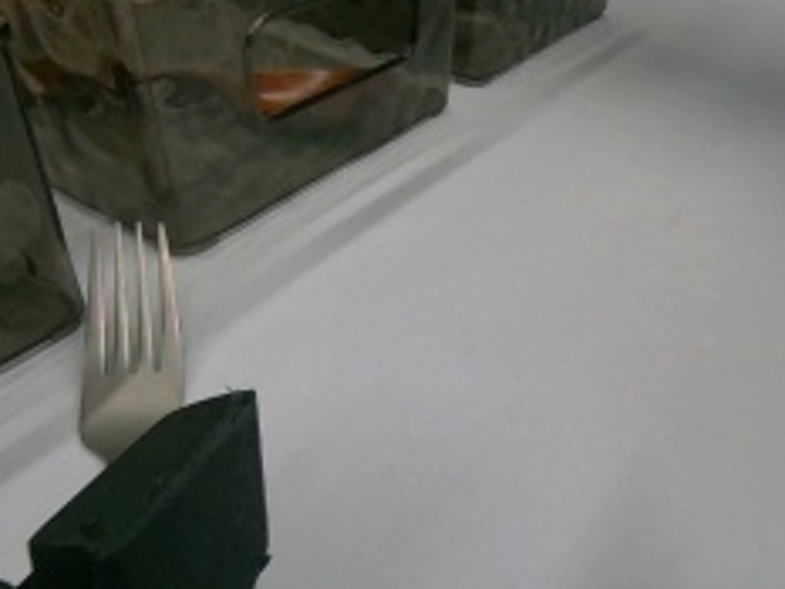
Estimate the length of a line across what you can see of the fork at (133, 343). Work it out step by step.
True span ≈ 2.5 cm
Opposite edges: (85, 343), (183, 343)
Span in the image = 183 - 85 = 98 px
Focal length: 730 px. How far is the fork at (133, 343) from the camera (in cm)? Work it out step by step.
Depth = focal length · true span / span in the image = 730 · 2.5 / 98 = 18.6 cm
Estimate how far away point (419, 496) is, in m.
0.174
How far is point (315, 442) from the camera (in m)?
0.182
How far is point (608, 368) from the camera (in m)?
0.213
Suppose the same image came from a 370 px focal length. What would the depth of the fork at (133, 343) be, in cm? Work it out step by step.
Depth = focal length · true span / span in the image = 370 · 2.5 / 98 = 9.4 cm
